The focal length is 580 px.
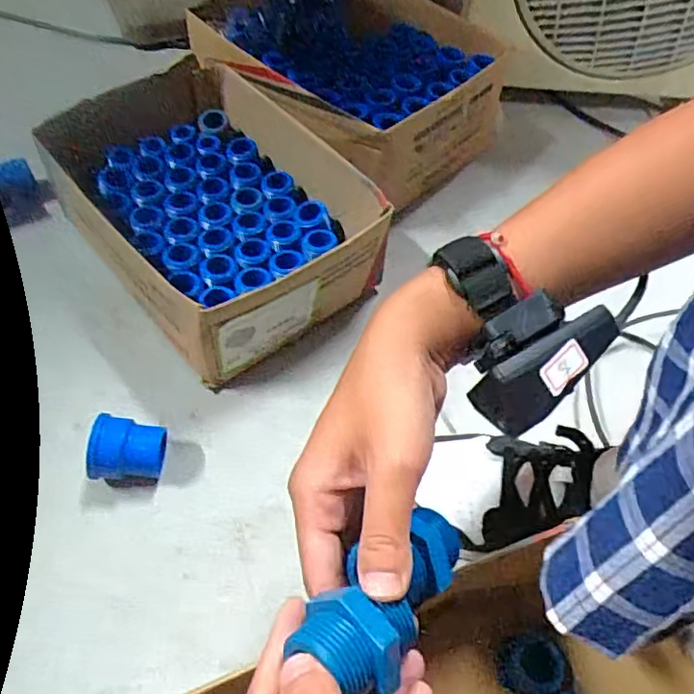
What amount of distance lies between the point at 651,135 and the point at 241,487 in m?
0.357

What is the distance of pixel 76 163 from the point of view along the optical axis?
0.542 metres

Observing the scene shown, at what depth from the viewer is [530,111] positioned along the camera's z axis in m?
0.755

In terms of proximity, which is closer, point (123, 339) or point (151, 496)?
point (151, 496)

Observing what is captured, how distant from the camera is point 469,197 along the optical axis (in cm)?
67.2

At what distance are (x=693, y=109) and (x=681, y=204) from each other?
47 mm

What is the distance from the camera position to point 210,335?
437 millimetres

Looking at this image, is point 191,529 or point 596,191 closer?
point 596,191

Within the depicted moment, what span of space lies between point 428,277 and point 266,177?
1.151 feet

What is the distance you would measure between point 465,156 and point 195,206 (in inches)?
12.01

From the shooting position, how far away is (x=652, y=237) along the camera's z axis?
0.954 ft

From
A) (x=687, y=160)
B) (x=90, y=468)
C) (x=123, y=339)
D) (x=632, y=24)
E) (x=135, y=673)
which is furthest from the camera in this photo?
(x=632, y=24)

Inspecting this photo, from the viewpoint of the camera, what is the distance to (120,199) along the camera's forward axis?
545mm

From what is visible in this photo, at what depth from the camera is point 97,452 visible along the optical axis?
1.397ft

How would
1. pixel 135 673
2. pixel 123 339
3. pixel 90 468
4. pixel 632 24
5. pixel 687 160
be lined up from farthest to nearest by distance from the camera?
pixel 632 24
pixel 123 339
pixel 90 468
pixel 135 673
pixel 687 160

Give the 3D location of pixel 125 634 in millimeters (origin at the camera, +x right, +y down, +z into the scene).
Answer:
(-148, 193, 390)

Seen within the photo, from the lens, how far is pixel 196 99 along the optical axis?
0.623 m

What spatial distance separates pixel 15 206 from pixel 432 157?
1.389ft

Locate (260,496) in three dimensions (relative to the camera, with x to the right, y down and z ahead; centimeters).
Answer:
(-6.7, 11.5, 45.0)

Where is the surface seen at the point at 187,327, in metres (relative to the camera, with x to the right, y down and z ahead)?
(-0.121, -0.015, 0.442)

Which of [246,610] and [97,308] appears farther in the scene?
[97,308]

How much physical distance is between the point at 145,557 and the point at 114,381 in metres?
0.157

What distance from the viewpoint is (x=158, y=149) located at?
1.922 feet
